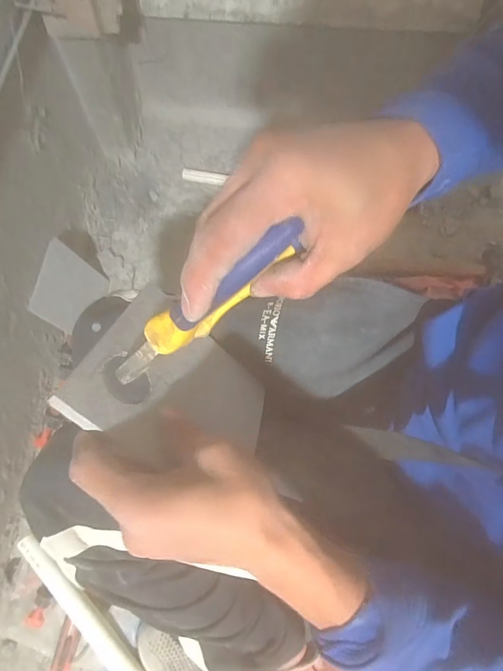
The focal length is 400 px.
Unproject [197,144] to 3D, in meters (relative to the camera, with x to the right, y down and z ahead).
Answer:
(-0.134, -0.473, 1.019)

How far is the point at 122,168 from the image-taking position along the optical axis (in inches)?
39.02

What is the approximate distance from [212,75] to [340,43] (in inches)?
11.60

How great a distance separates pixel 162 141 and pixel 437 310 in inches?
34.78

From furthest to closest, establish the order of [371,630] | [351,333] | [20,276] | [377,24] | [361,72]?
[361,72] → [377,24] → [20,276] → [351,333] → [371,630]

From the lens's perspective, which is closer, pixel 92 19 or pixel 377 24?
pixel 92 19

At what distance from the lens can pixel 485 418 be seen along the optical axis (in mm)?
320

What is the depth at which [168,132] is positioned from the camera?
1.088 m

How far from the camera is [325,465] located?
33.6cm

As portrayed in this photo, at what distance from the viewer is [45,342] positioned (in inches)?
29.31

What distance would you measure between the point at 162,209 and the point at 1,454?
2.015ft

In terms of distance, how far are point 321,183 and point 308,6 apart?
83.9 centimetres

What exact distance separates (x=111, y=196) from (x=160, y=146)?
191 mm

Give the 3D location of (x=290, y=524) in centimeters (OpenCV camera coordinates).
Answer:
(2.2, 10.6, 21.7)

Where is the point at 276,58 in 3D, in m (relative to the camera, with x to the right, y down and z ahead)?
(0.056, -0.611, 0.912)

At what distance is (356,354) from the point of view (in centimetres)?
38.4

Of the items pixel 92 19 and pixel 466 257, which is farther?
pixel 466 257

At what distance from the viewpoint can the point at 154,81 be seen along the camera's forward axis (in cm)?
98.5

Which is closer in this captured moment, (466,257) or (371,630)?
(371,630)

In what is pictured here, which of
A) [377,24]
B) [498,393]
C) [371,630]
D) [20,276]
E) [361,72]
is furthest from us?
[361,72]

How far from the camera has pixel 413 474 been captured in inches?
12.96

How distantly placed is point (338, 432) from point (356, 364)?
7.3cm

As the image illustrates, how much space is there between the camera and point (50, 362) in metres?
0.759
